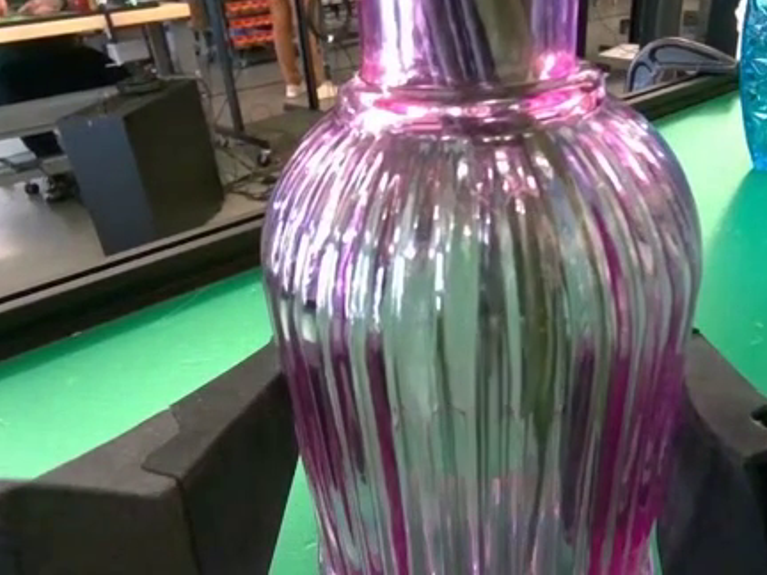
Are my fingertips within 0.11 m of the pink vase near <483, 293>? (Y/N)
Y
